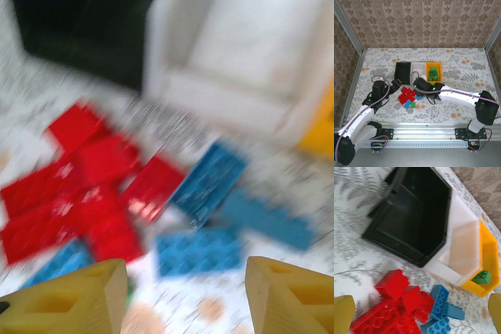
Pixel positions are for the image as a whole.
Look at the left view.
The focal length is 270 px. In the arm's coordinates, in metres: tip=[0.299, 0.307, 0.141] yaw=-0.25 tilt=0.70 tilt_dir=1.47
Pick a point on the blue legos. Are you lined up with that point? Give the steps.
Blue legos: at (199, 251)
Spot straight below the gripper: (203, 253)
Error right in the image: about -0.003 m
Error up in the image: about 0.001 m
Image right, in the arm's axes = (cos(yaw), sin(yaw)) = (cos(-0.25), sin(-0.25)) = (0.969, -0.247)
Image up, in the arm's axes = (-sin(yaw), cos(yaw)) = (0.247, 0.969)
Move = error right * image right + error up * image up = -0.003 * (0.969, -0.247) + 0.001 * (0.247, 0.969) = (-0.003, 0.002) m
Target = tip + move = (0.299, 0.307) + (-0.003, 0.002) = (0.296, 0.309) m
Length of the move = sqrt((-0.003)^2 + 0.002^2) = 0.004 m
Lined up (within 0.02 m)? 0.004 < 0.02, so yes
